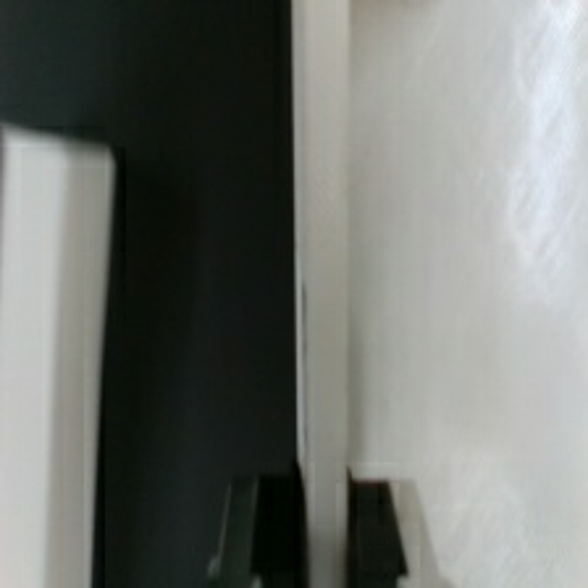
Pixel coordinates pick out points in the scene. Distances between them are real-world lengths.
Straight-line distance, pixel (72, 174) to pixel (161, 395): 59 mm.
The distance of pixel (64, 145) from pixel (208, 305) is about 65 mm.
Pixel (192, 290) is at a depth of 163 mm.
